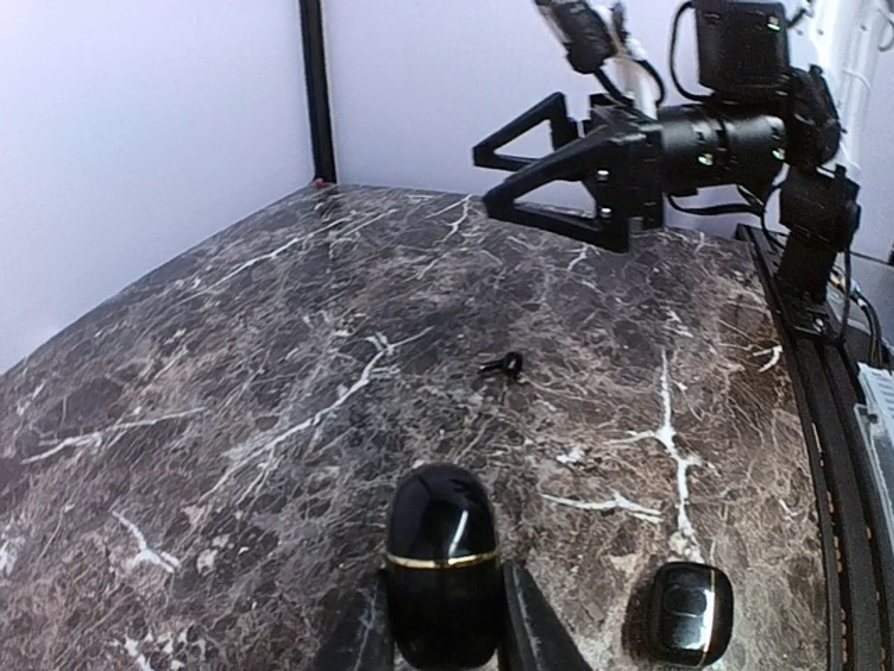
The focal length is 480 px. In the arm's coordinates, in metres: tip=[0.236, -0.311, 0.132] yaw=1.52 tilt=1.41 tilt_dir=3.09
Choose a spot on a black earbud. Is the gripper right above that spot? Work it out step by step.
Black earbud: at (442, 551)
Going straight down, the gripper lands at: (447, 592)
Error right in the image: about -0.001 m
Error up in the image: about -0.003 m
Image right, in the arm's axes = (cos(yaw), sin(yaw)) = (cos(1.52), sin(1.52)) = (0.051, 0.999)
Image up, in the arm's axes = (-sin(yaw), cos(yaw)) = (-0.999, 0.051)
Move = error right * image right + error up * image up = -0.001 * (0.051, 0.999) + (-0.003) * (-0.999, 0.051) = (0.003, -0.001) m
Goal = tip + move = (0.236, -0.311) + (0.003, -0.001) = (0.239, -0.312) m
Distance to move = sqrt(0.003^2 + (-0.001)^2) = 0.003 m
Lined up (within 0.02 m)? 0.003 < 0.02, so yes
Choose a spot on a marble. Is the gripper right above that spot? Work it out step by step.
Marble: at (210, 441)
Going straight down, the gripper lands at: (447, 592)
Error right in the image: about -0.160 m
Error up in the image: about 0.163 m
Image right, in the arm's axes = (cos(yaw), sin(yaw)) = (cos(1.52), sin(1.52)) = (0.051, 0.999)
Image up, in the arm's axes = (-sin(yaw), cos(yaw)) = (-0.999, 0.051)
Move = error right * image right + error up * image up = -0.160 * (0.051, 0.999) + 0.163 * (-0.999, 0.051) = (-0.171, -0.152) m
Goal = tip + move = (0.236, -0.311) + (-0.171, -0.152) = (0.065, -0.463) m
Distance to move = sqrt((-0.171)^2 + (-0.152)^2) = 0.229 m
Lined up (within 0.02 m)? 0.229 >= 0.02, so no
